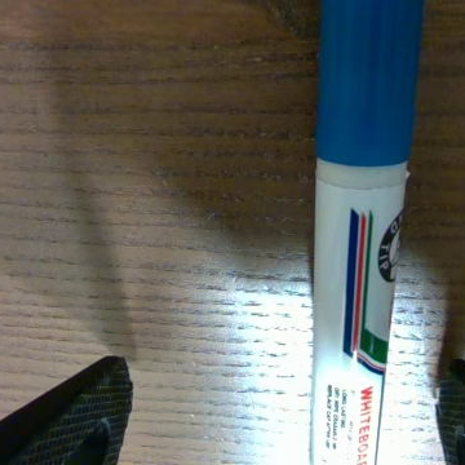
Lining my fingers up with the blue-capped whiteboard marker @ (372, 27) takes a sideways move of 1.3 centimetres right.
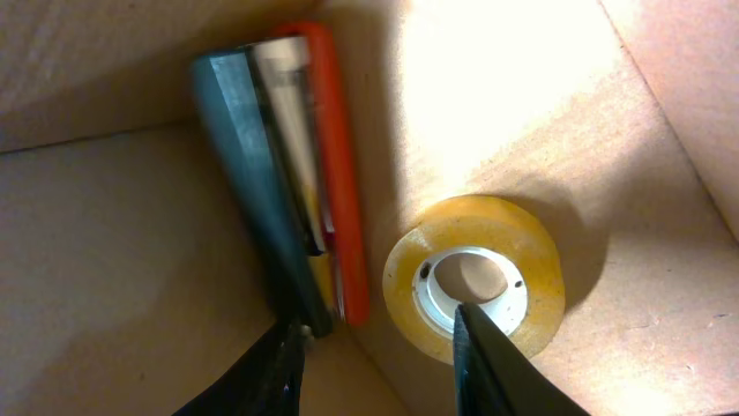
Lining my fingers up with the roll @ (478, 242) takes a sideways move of 3.3 centimetres right.
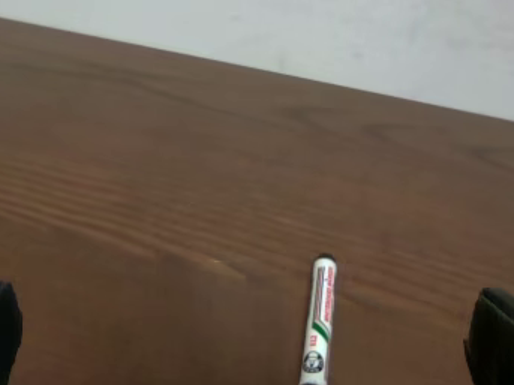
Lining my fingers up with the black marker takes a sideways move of 3.7 centimetres right.
